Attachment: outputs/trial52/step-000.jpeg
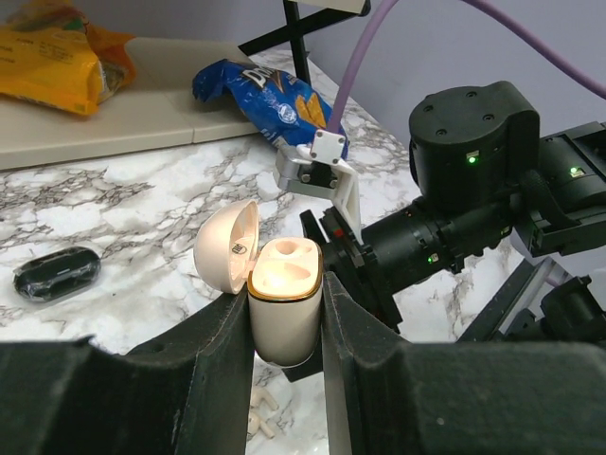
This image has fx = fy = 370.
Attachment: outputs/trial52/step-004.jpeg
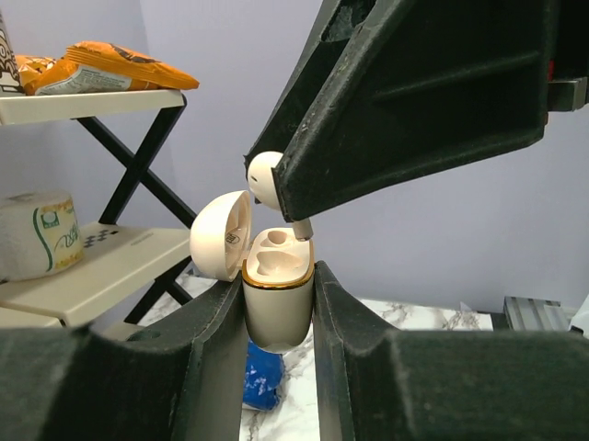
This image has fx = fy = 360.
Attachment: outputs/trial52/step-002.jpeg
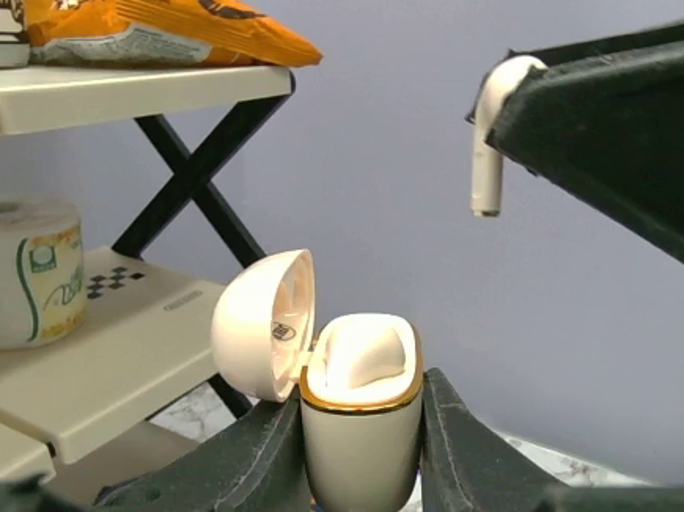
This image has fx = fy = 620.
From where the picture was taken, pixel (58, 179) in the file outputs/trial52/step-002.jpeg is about 26.7 inches away.
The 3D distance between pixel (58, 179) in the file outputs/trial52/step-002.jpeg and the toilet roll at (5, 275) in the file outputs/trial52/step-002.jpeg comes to 9.5 inches.
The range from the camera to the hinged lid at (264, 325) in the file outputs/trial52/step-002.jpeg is 4.1 inches.
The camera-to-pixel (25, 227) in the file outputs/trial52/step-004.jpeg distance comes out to 16.7 inches.
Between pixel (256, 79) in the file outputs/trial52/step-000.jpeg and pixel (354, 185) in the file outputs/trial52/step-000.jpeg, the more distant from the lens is pixel (256, 79) in the file outputs/trial52/step-000.jpeg.
